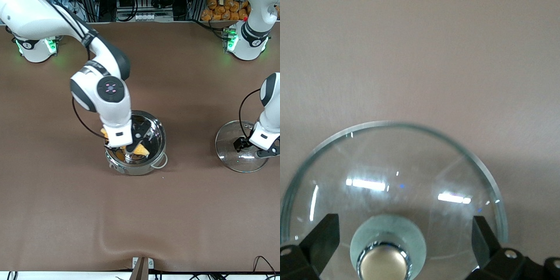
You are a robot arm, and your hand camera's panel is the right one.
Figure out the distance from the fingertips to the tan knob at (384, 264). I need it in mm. About 39 mm.
